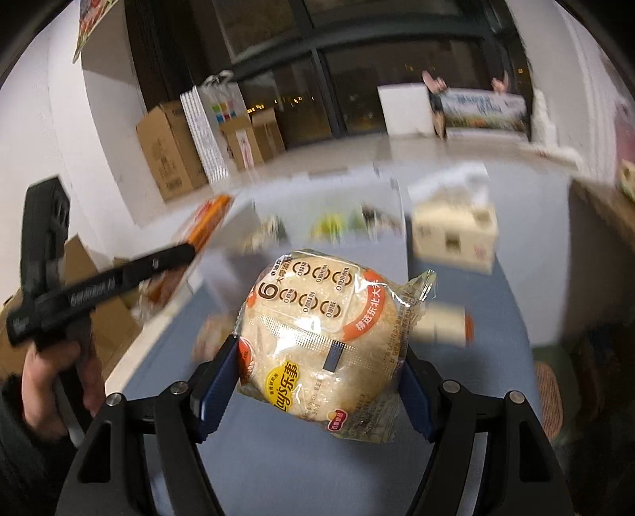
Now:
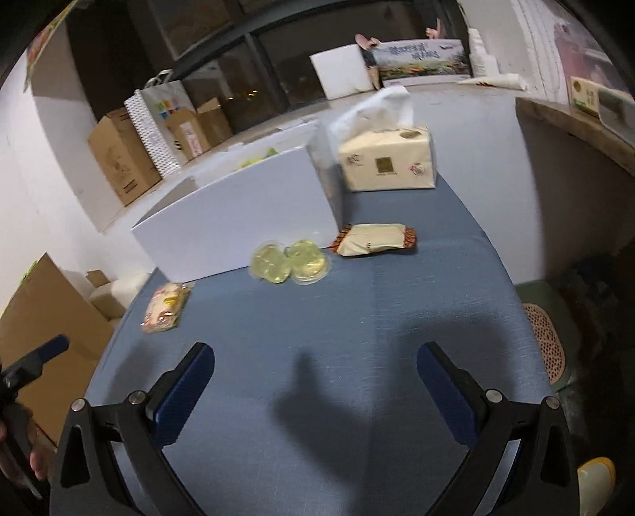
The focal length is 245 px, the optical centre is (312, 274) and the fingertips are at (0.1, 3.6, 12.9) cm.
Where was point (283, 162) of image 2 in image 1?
[381, 248]
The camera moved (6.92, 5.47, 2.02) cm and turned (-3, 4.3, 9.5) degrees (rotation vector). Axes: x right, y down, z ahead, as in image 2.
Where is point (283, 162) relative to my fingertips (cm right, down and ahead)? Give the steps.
In image 1: (381, 248)
Lens distortion: too large to triangulate
Estimated depth ~ 21.4 cm
Right of the camera ~ -2.8 cm
Down from the camera ~ -10.7 cm
Offset = (right, down, depth) - fingertips = (-2.8, -10.7, 21.4) - (0.1, 3.6, 12.9) = (-2.9, -14.3, 8.5) cm
Between the fingers? no
